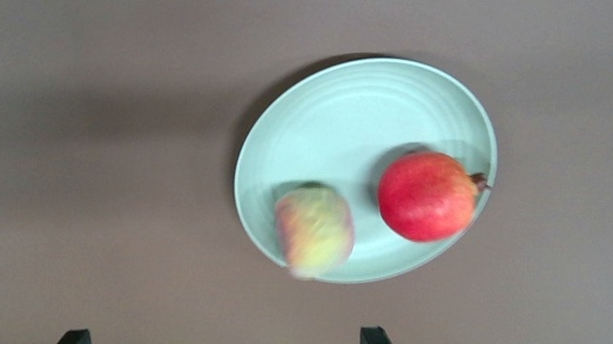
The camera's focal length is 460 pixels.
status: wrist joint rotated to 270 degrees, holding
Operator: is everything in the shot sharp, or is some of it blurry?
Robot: some of it is blurry, mainly the yellowish fruit on the left of the plate.
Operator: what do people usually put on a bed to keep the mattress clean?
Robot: a fitted sheet
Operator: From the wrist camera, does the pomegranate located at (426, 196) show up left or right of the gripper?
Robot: Right, as far as I can tell.
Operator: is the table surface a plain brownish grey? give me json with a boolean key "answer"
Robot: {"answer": true}
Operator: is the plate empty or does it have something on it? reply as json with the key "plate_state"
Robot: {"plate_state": "has something on it"}
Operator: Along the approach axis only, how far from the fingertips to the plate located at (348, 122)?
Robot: The plate located at (348, 122) is 228 mm ahead.
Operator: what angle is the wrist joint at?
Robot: 270 degrees
